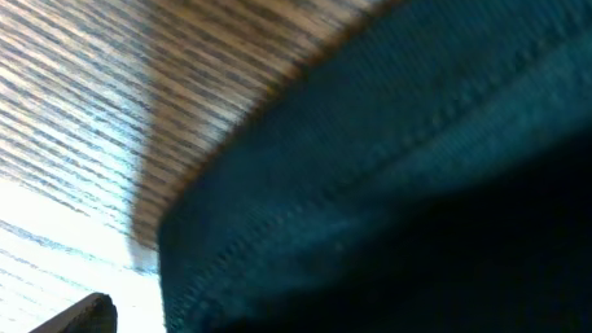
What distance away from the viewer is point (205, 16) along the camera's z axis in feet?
0.228

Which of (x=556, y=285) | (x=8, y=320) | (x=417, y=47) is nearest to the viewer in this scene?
(x=417, y=47)

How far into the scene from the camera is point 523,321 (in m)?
0.090

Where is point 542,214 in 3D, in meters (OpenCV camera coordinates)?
(0.046, 0.009, 0.082)

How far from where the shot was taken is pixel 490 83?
0.224ft

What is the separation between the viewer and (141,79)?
0.076 metres

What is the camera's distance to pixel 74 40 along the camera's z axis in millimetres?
73

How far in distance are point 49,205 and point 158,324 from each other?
44mm

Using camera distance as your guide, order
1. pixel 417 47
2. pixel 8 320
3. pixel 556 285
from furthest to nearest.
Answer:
pixel 8 320
pixel 556 285
pixel 417 47

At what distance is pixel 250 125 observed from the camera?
7.9 centimetres

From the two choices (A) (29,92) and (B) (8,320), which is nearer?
(A) (29,92)

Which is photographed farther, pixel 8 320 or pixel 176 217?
pixel 8 320

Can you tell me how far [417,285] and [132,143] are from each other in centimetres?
6.6

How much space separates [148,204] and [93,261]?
0.085ft

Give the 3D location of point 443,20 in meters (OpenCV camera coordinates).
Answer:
(0.022, -0.022, 0.065)

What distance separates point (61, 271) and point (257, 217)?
0.060 meters

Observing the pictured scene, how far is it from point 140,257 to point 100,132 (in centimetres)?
3.4

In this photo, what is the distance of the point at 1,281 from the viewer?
0.359 ft

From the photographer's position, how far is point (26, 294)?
111mm

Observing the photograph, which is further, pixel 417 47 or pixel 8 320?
pixel 8 320

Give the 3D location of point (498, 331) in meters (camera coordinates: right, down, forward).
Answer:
(0.042, 0.034, 0.090)

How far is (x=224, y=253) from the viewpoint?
0.287 ft

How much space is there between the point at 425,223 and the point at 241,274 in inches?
1.54
